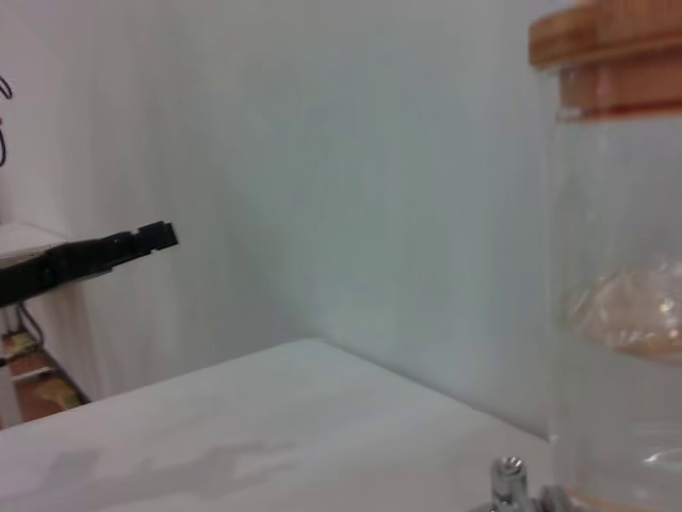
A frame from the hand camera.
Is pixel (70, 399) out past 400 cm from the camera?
No.
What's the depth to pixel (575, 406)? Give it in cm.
Close to 56.0 cm.
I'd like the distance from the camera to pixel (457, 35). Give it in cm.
Maybe 58.3 cm.
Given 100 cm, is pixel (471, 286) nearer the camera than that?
Yes.
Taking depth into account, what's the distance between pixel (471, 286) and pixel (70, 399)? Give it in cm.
Straight line: 209.4 cm.
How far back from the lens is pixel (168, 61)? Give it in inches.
Roughly 41.9 in from the viewpoint.
